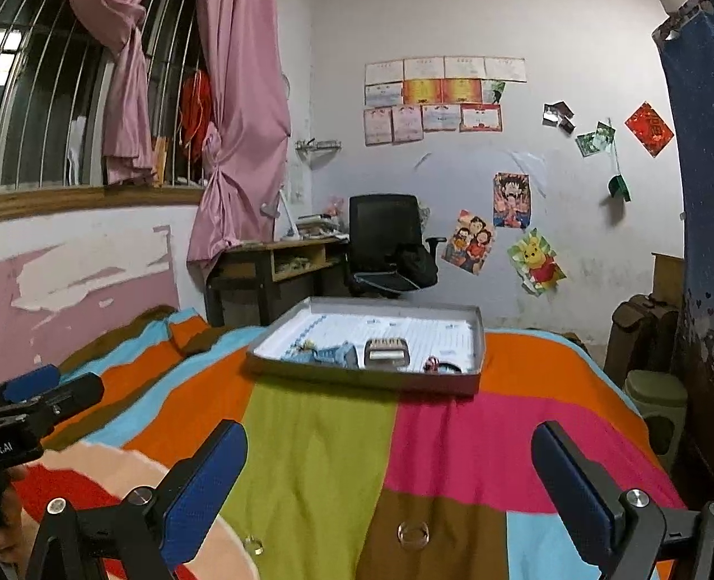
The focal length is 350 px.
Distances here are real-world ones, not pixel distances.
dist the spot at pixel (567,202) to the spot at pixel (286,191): 1.85 m
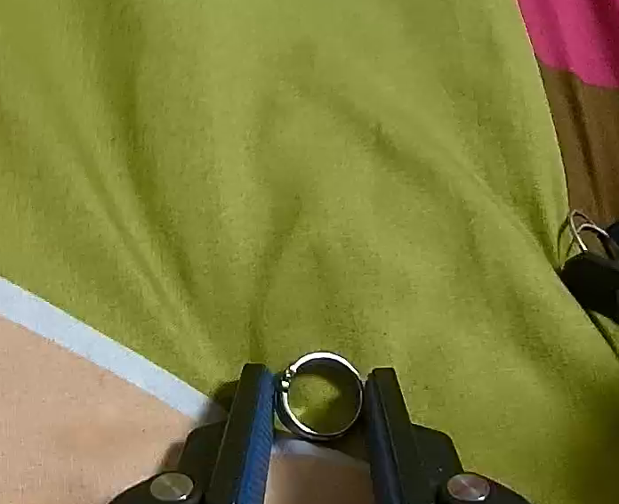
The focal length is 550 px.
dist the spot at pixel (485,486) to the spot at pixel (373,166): 0.10 m
